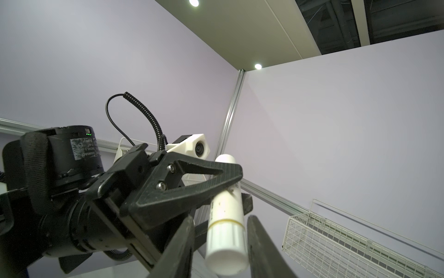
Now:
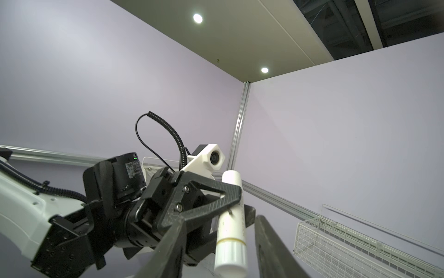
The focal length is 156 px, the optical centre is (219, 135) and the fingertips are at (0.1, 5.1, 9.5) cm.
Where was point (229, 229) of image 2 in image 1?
[228, 209]
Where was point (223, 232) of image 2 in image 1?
[220, 213]
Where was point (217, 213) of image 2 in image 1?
[213, 192]
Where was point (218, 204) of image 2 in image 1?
[215, 182]
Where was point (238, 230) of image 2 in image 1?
[237, 212]
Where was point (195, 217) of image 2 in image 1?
[185, 196]
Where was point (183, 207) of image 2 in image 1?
[167, 187]
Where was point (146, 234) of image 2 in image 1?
[108, 223]
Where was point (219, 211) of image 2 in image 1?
[216, 190]
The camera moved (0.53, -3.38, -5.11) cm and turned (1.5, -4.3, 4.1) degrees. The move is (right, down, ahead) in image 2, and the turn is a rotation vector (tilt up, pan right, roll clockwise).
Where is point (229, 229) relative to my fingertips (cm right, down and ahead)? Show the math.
In image 1: (228, 209)
Lens distortion: small
With the camera's turn undone = (228, 209) rotated by (-1.5, 4.3, -4.1) degrees = (246, 213)
Shift in x = 246 - 229 = 17 px
Pixels from centre = 246 - 219 = 27 px
Depth = (focal length * move right - pixels from centre * move ahead) / shift = (156 * 0.53 - 27 * (-5.11)) / 17 = (82.68 - (-137.97)) / 17 = 220.65 / 17 = 13.0 cm
Right of the camera: about 0.9 cm
Down from the camera: about 7.3 cm
Offset = (right, down, depth) - fingertips = (0.9, 7.3, 13.0) - (0.1, 5.1, 9.5) = (0.8, 2.2, 3.5) cm
If I closed now, would that point be between the fingertips? no
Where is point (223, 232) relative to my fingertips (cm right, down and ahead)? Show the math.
In image 1: (220, 213)
Lens distortion: small
With the camera's turn undone = (220, 213) rotated by (-1.5, 4.3, -4.1) degrees = (238, 218)
Shift in x = 238 - 223 = 15 px
Pixels from centre = 238 - 219 = 19 px
Depth = (focal length * move right - pixels from centre * move ahead) / shift = (156 * 0.53 - 19 * (-5.11)) / 15 = (82.68 - (-97.09)) / 15 = 179.77 / 15 = 12.0 cm
Right of the camera: about 0.3 cm
Down from the camera: about 6.9 cm
Offset = (right, down, depth) - fingertips = (0.3, 6.9, 12.0) - (0.1, 5.1, 9.5) = (0.2, 1.8, 2.5) cm
If I closed now, would that point be between the fingertips? no
